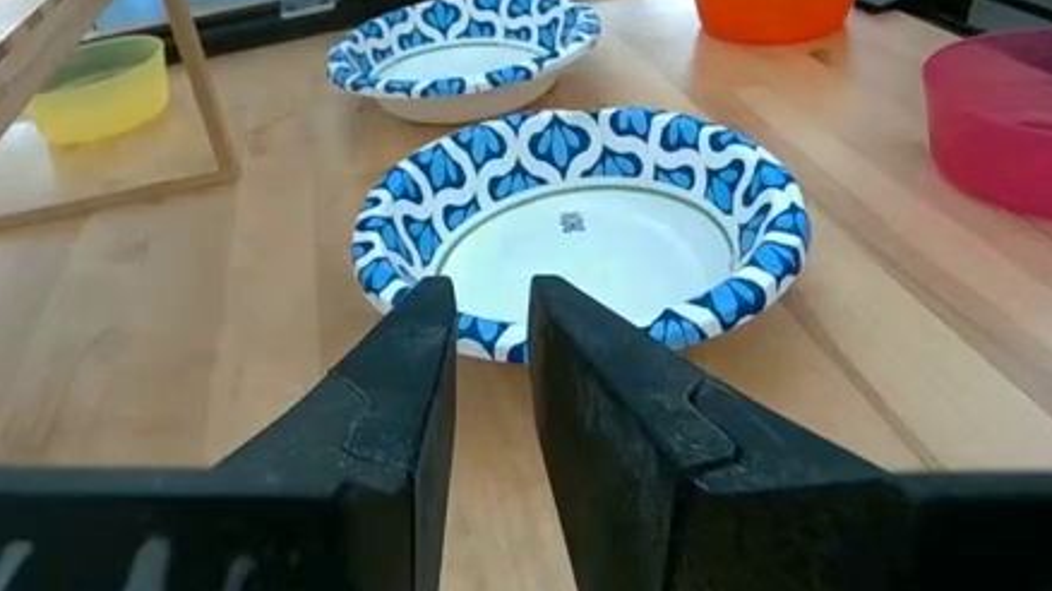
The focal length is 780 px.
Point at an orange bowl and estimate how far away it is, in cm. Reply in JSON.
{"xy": [801, 8], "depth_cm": 50.8}
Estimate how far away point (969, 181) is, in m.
0.35
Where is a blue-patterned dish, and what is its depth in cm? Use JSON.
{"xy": [625, 200], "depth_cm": 37.7}
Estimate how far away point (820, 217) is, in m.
0.36
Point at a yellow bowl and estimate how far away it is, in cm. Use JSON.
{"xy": [102, 97], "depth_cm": 55.1}
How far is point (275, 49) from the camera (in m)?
0.69
